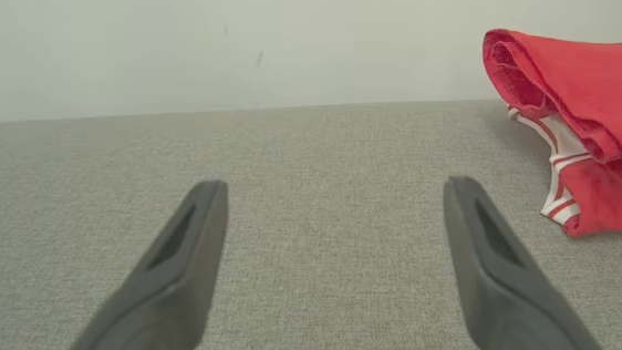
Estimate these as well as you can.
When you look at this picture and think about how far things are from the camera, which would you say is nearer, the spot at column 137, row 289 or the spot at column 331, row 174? Looks like the spot at column 137, row 289.
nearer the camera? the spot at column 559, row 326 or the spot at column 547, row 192 The spot at column 559, row 326, I think.
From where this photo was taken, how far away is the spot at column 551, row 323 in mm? I'd say 73 millimeters.
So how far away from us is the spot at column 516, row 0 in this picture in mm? It's about 572 millimeters away.
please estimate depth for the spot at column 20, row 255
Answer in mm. 301 millimeters or so.
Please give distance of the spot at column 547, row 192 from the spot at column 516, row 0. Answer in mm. The distance is about 338 millimeters.
